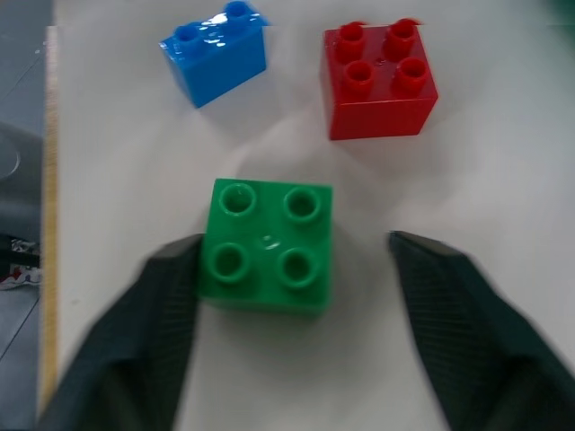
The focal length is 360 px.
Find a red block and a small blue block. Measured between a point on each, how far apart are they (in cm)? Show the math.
Red block: at (380, 93), depth ≈ 10.9 cm
Small blue block: at (214, 54), depth ≈ 11.9 cm
Offset in the image plane ≈ 5.6 cm
Depth offset = 11.9 - 10.9 = 1.0 cm
Straight-line distance = √(offset in the image plane² + depth offset²) = √(5.6² + 1.0²) = 5.7 cm
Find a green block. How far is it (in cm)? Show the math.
Pixel: (266, 246)
Edge pixels: (203, 241), (330, 251)
Span in pixels = √((330 - 203)² + (251 - 241)²) = 127 px
Actual span ≈ 3.2 cm
Depth = focal length × actual span / span in pixels = 360 × 3.2 / 127 = 9.1 cm
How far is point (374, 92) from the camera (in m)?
0.11
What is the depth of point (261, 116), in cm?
13.4
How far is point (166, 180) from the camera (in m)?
0.12
